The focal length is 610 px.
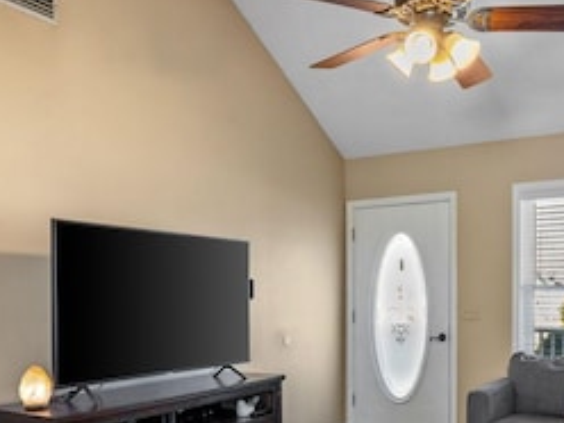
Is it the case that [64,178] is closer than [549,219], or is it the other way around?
[64,178]

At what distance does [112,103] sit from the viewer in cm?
374

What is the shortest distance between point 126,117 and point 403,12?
1927 mm

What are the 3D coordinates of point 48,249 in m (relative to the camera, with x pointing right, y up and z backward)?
(-1.14, -0.22, -3.30)

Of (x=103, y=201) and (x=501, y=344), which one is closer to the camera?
(x=103, y=201)

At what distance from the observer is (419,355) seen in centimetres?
503

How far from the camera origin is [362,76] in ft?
15.7

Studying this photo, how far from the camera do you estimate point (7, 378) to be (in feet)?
10.1

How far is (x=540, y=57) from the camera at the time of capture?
4073 millimetres

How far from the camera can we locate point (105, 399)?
3.03 meters

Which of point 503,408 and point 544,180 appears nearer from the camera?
point 503,408

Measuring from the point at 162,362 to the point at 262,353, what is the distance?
125 cm

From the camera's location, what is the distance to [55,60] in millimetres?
3497

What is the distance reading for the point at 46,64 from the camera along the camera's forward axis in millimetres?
3452

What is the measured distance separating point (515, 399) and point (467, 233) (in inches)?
58.1

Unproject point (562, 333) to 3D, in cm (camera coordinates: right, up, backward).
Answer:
(220, -95, -443)

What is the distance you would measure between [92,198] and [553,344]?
3.44 metres

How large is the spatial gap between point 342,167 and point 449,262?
1365 millimetres

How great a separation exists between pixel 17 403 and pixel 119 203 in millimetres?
1215

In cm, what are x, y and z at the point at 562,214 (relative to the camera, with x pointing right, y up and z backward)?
(221, -3, -455)

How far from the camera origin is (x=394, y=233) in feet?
17.4
